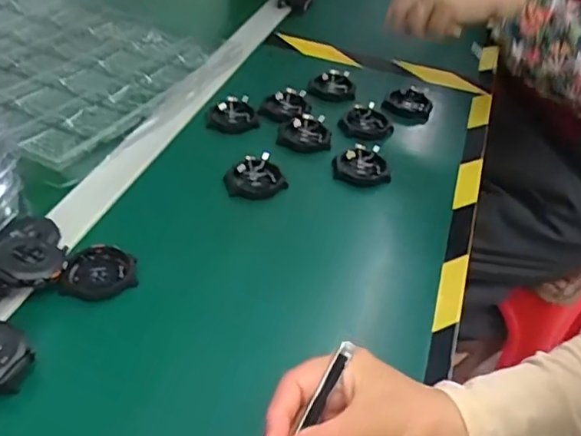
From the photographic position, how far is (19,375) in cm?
36.9

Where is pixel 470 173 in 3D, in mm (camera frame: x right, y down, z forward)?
(180, -44, 582)

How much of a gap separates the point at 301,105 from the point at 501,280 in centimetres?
47.0

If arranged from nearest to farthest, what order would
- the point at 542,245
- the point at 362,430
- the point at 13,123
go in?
the point at 362,430 → the point at 13,123 → the point at 542,245

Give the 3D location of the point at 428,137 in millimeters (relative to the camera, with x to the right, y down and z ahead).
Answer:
(164, -95, 689)

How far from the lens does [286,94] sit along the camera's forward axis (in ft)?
2.211

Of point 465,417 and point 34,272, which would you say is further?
point 34,272

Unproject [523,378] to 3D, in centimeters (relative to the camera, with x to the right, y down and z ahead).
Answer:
(13.9, 9.6, 34.6)

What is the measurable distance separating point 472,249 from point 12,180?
63.5 cm

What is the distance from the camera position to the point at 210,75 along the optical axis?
0.701m

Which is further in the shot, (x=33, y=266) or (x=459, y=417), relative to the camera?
(x=33, y=266)

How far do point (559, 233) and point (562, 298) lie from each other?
16.3 cm

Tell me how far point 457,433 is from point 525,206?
23.47 inches

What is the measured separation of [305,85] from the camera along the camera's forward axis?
701mm

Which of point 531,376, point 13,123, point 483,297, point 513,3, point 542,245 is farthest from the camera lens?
point 483,297

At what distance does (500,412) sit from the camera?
32.3 cm

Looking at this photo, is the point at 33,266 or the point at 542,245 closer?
the point at 33,266

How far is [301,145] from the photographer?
0.608 m

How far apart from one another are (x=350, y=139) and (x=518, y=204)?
349mm

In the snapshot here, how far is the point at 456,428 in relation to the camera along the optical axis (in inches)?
12.11

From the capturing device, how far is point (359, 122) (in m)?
0.652

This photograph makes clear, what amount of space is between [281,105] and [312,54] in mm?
184

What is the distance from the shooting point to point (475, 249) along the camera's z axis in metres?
0.865
